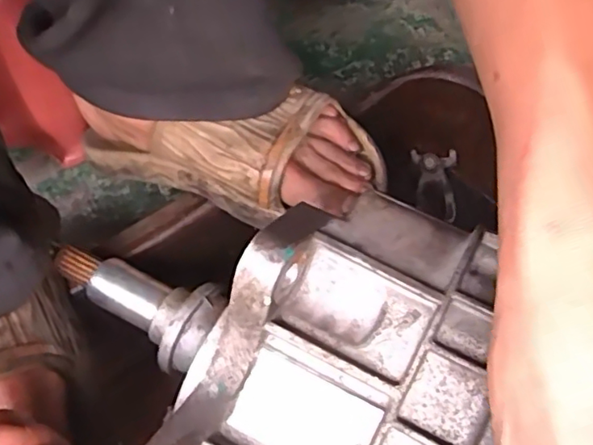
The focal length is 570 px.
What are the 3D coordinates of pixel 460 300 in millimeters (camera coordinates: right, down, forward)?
(71, 34, 237)

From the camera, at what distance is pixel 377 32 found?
0.619 m

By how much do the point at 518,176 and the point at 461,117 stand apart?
1.044 ft

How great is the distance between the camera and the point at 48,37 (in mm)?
305

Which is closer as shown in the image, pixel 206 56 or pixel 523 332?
pixel 523 332

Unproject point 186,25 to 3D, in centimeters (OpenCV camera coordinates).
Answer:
(-4.7, -8.7, 26.7)

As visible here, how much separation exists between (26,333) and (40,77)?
25.3 cm

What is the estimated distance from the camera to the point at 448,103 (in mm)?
469

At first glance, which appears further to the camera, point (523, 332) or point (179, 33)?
point (179, 33)

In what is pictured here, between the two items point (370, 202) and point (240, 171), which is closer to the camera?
point (370, 202)

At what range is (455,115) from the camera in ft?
1.538

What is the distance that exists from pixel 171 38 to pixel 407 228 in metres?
0.140

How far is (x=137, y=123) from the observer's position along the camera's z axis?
377 millimetres

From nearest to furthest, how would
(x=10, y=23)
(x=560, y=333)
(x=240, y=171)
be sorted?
(x=560, y=333) → (x=240, y=171) → (x=10, y=23)

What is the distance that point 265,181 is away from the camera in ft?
1.140

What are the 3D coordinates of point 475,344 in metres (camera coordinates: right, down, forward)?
(0.076, 0.052, 0.232)

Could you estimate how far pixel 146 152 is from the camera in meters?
0.403

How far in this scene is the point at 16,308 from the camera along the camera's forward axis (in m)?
0.293

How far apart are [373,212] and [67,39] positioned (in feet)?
0.576

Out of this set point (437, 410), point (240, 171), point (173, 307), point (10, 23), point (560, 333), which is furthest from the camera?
point (10, 23)

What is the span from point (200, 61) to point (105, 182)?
0.871 feet

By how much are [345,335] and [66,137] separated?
1.187 feet

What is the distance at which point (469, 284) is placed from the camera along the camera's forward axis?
0.808 ft
